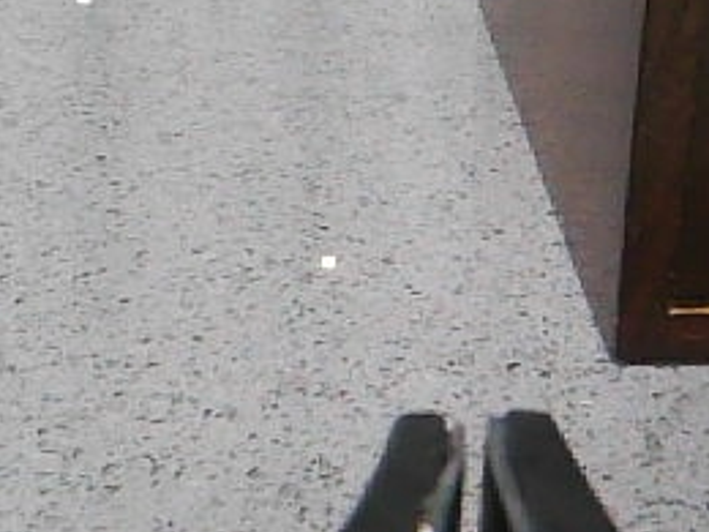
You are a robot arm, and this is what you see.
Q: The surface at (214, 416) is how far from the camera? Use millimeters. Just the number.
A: 283
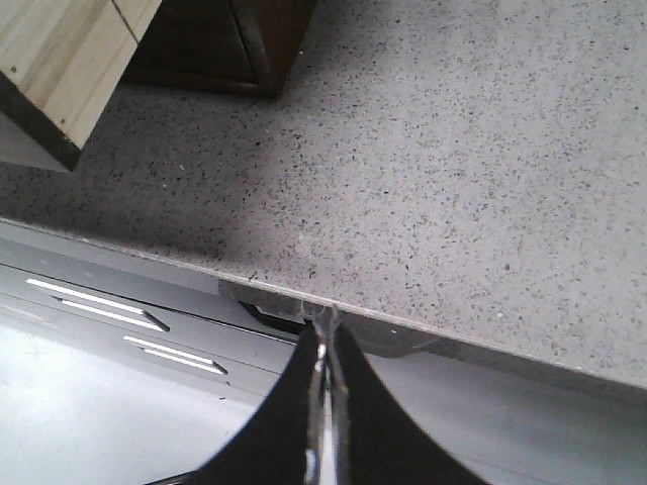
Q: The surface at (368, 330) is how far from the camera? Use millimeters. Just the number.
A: 275
